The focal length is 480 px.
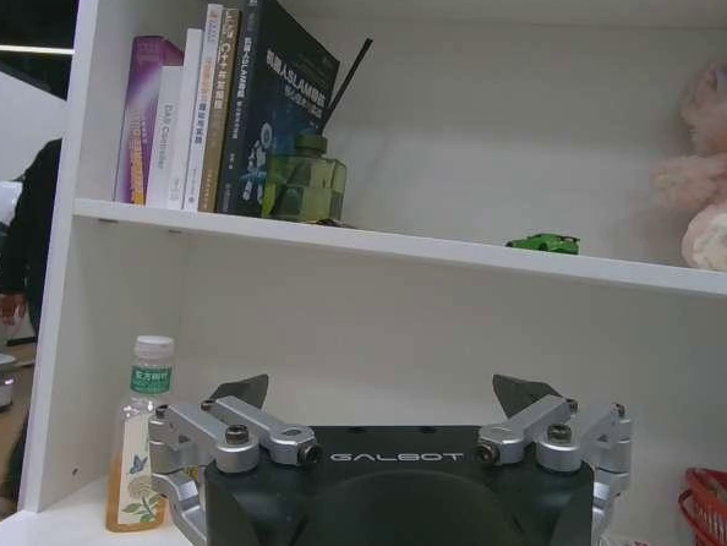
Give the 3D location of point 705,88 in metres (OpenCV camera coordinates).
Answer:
(0.410, -0.221, 0.580)

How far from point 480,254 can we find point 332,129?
36.7 cm

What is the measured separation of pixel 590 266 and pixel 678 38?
0.42m

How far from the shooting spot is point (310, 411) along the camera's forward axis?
0.70 metres

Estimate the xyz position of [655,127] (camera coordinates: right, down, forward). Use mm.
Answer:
(377, -188, 624)

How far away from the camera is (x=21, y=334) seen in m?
3.77

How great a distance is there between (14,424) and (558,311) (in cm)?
285.3

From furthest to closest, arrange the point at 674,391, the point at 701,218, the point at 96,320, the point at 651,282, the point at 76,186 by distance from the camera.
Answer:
the point at 674,391
the point at 96,320
the point at 76,186
the point at 701,218
the point at 651,282

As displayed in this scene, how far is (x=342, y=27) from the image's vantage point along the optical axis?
701 millimetres

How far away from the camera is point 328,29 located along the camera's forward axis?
0.70 metres

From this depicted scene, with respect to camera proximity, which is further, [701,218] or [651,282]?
[701,218]

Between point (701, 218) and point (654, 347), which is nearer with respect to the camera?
point (701, 218)

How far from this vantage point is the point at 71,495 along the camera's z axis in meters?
0.56

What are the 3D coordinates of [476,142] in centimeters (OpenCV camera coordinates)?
(15.6, -18.0, 66.6)

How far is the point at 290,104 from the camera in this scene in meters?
0.61

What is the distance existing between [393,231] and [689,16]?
0.45 meters

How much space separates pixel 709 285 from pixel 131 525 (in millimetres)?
599

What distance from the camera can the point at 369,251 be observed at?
0.46 metres

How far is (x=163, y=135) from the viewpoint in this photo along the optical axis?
554 mm

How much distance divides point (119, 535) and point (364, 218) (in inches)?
18.86

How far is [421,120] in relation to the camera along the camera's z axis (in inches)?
26.77

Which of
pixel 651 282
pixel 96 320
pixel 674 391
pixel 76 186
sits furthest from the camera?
pixel 674 391

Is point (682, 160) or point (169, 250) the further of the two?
point (169, 250)
